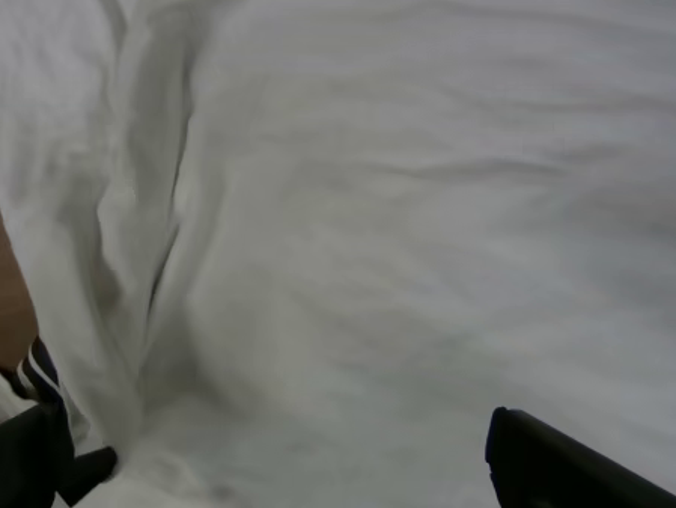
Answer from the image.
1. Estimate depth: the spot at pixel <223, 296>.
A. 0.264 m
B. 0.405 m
A. 0.264 m
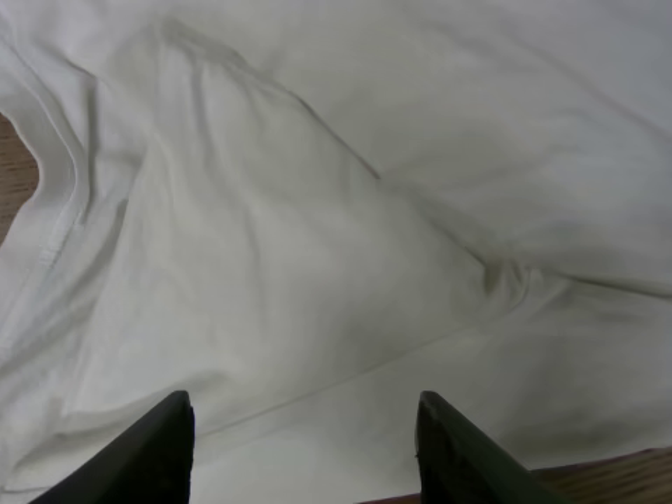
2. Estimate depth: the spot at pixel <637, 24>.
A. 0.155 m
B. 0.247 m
B. 0.247 m
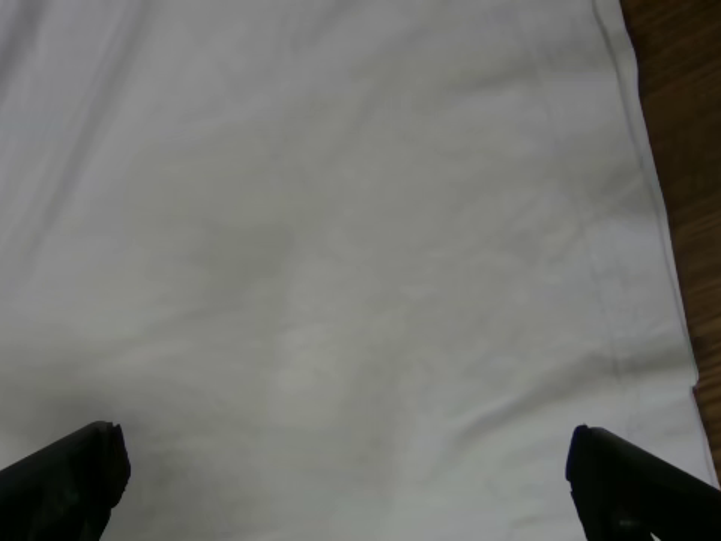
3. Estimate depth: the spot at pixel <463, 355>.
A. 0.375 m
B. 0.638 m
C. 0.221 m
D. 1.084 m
C. 0.221 m
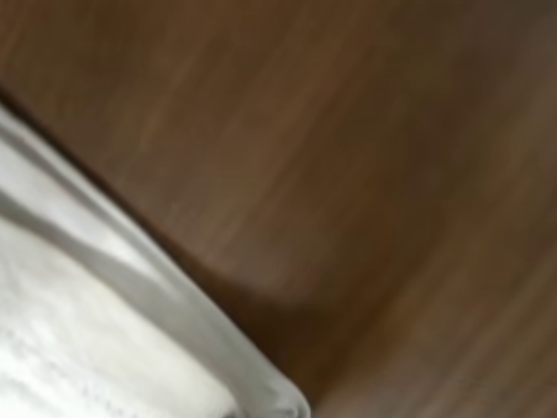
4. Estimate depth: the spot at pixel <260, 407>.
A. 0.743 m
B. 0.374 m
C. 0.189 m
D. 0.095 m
D. 0.095 m
